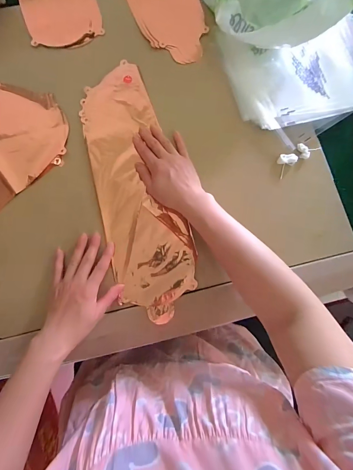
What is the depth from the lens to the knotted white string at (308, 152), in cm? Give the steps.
Opposite edges: (296, 148), (321, 148)
Real span parallel to the image plane ≈ 4.3 cm
Span in the image = 321 - 296 = 25 px
Focal length ≈ 270 px
Depth = focal length * real span / span in the image = 270 * 4.3 / 25 = 46.4 cm
